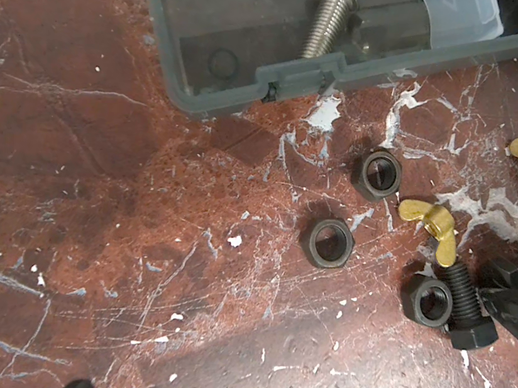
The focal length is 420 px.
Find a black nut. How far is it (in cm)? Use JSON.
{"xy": [329, 242], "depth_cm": 22.2}
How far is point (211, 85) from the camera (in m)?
0.213
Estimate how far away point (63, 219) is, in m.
0.192
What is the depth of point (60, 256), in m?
0.190
